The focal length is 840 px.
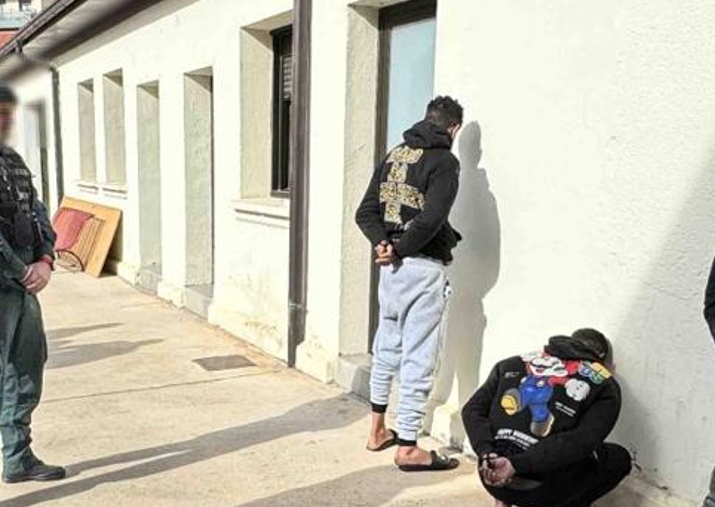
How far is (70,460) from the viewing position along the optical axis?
427 centimetres

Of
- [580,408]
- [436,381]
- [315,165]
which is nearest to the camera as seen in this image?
[580,408]

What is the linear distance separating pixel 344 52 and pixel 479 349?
2.12 metres

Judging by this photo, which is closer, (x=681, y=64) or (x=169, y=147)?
(x=681, y=64)

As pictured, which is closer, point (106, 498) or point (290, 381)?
point (106, 498)

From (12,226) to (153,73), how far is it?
5805 mm

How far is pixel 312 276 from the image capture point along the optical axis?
19.8 ft

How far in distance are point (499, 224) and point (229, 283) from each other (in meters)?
3.68

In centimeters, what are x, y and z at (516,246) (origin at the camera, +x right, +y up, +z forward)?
(78, 2, 424)

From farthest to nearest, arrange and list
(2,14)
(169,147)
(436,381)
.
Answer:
(2,14), (169,147), (436,381)

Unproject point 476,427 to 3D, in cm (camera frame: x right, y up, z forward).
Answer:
(48, -72, 343)

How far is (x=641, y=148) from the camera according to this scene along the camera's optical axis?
3513 mm

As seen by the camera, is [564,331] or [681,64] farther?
[564,331]

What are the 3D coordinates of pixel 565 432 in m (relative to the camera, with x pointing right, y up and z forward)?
(0.80, -0.70, 3.25)

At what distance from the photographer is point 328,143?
5.64 metres

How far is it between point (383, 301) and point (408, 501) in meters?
1.07

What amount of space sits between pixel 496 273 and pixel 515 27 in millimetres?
1198

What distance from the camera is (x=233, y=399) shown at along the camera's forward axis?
5463mm

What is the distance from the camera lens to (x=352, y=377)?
5.51 meters

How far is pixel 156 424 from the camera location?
16.1 ft

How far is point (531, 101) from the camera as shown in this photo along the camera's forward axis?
4082 mm

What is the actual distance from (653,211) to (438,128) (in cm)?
113

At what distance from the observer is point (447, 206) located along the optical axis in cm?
407
